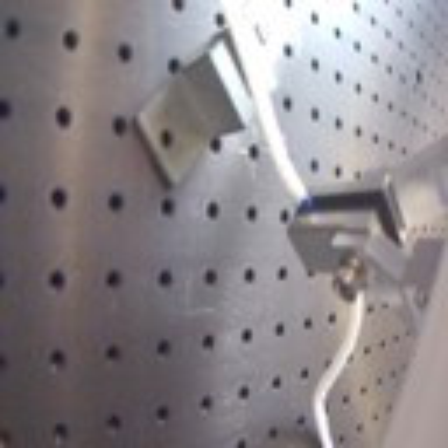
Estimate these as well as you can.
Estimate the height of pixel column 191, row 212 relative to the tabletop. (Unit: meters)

0.00

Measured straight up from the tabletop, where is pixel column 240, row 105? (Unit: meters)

0.03

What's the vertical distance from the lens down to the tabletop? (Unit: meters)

0.15

